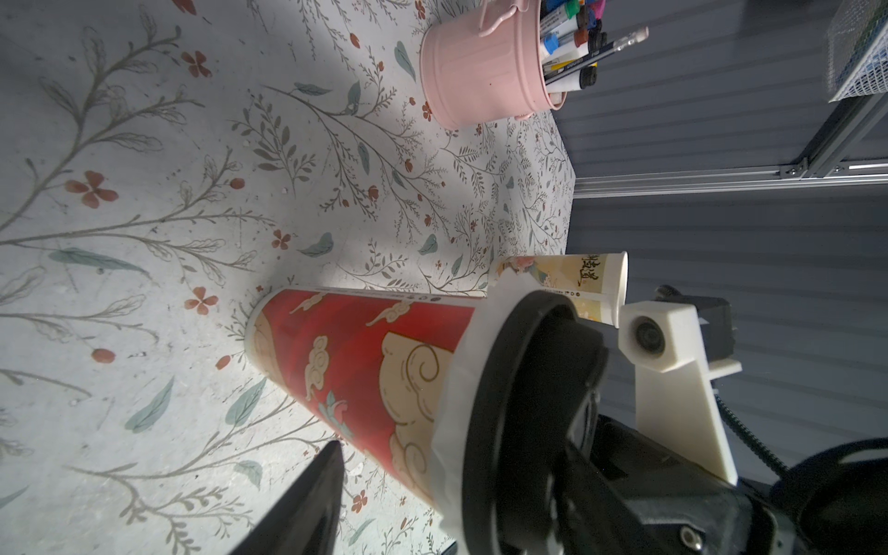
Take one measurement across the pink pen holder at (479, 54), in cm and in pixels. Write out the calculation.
True size ~ 11.1 cm
Opposite edges: (421, 82), (538, 49)
Size in pixels = sqrt((538 - 421)**2 + (82 - 49)**2) = 122 px
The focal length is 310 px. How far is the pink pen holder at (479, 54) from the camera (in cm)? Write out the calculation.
Distance = focal length * true size / size in pixels = 310 * 11.1 / 122 = 28.2 cm
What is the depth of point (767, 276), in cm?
63.0
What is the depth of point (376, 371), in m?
0.112
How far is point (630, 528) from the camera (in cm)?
6.2
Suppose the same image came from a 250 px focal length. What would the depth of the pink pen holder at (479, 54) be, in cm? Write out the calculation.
Distance = focal length * true size / size in pixels = 250 * 11.1 / 122 = 22.7 cm
